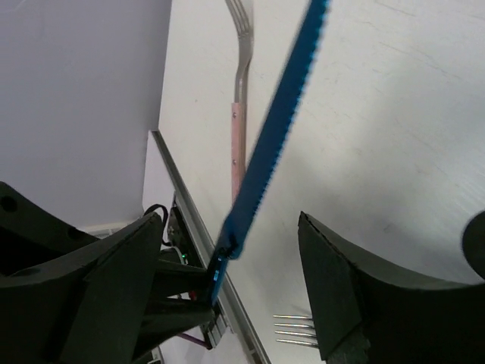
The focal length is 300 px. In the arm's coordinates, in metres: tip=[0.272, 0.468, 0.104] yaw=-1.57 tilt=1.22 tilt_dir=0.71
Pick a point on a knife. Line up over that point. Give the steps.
Knife: pixel (273, 144)
Going straight down, the gripper lands at: (349, 206)
Offset right in the image ≈ 0.039 m (measured in the arm's xy plane; from this camera angle, the point appears left of the landing spot)
Offset up in the image ≈ 0.036 m
Image right, in the arm's axes = (cos(yaw), sin(yaw)) = (cos(-1.57), sin(-1.57)) = (0.001, -1.000)
Image up, in the arm's axes = (-sin(yaw), cos(yaw)) = (1.000, 0.001)
Move = offset right × image right + offset up × image up = 0.039 × (0.001, -1.000) + 0.036 × (1.000, 0.001) = (0.036, -0.039) m
New position = tip + move = (0.272, 0.468) + (0.036, -0.039) = (0.308, 0.429) m
Length of the move = √(0.036² + (-0.039)²) = 0.053 m
Lined up before moving (within 0.02 m)? 0.053 ≥ 0.02, so no
